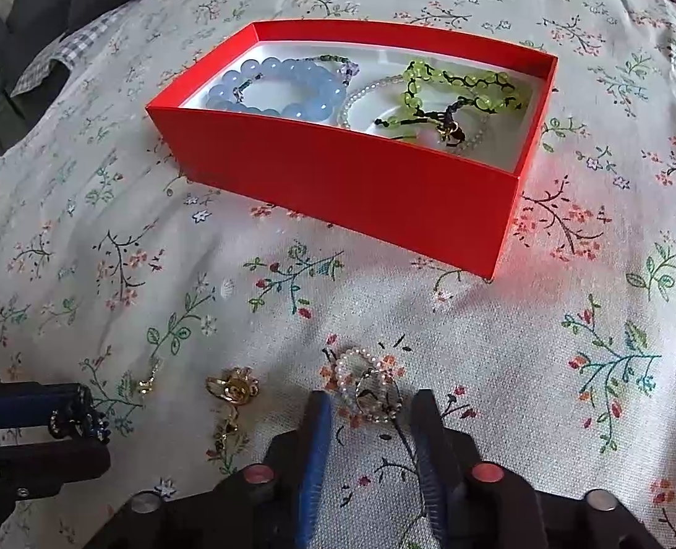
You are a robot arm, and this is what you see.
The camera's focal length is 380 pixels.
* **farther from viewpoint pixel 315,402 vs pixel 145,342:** Pixel 145,342
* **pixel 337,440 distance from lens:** 118 mm
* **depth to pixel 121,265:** 179 mm
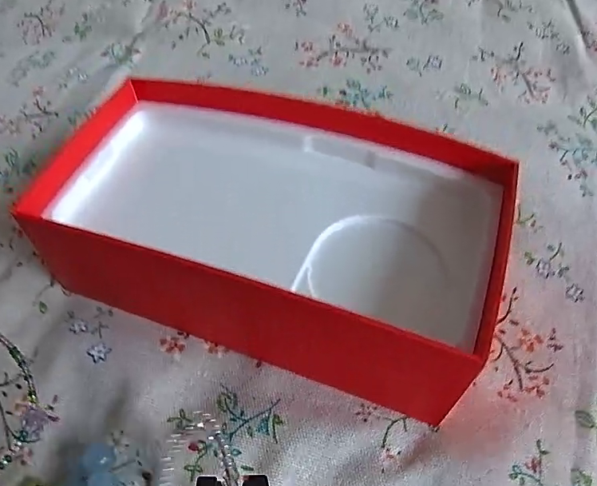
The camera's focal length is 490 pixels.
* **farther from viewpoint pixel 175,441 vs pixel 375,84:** Pixel 375,84
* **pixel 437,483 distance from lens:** 153 mm
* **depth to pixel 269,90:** 286 mm
